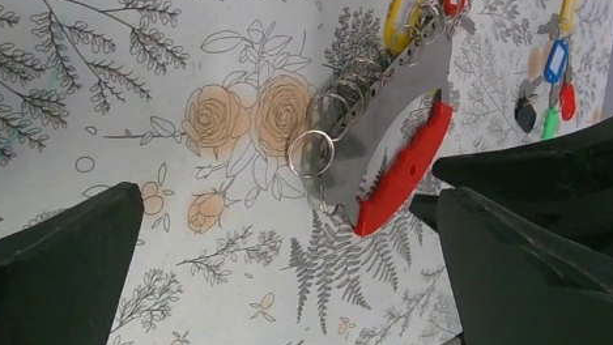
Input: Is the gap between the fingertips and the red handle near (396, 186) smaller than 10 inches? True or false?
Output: true
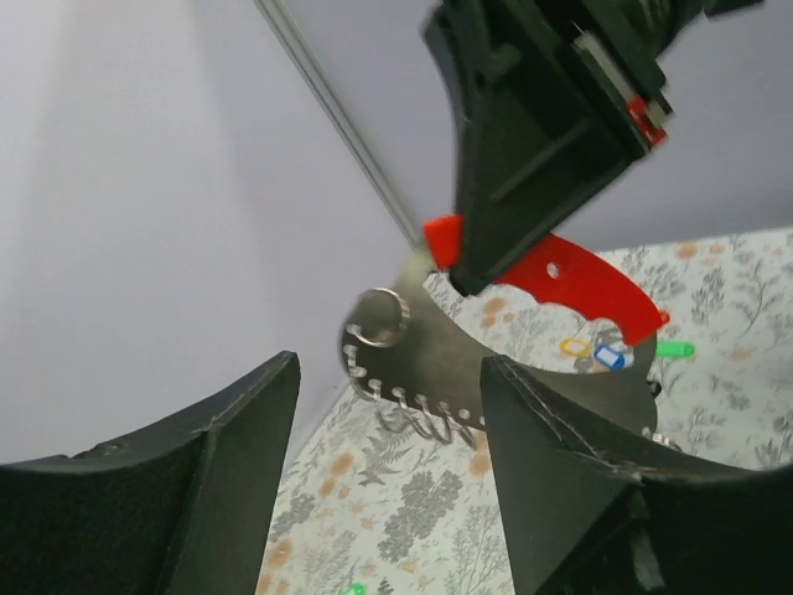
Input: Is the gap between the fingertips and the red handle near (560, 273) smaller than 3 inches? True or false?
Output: false
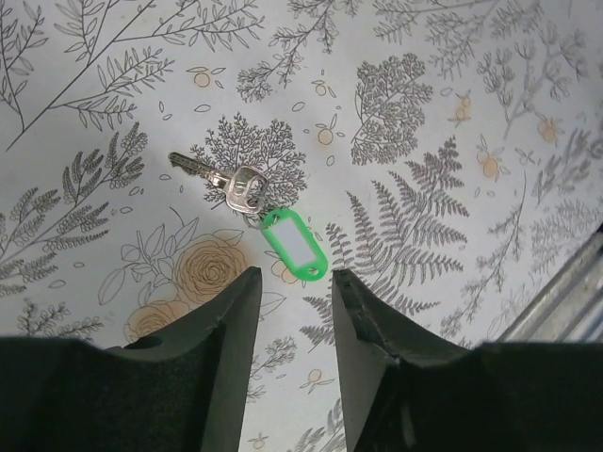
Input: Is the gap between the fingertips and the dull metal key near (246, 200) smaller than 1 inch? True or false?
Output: false
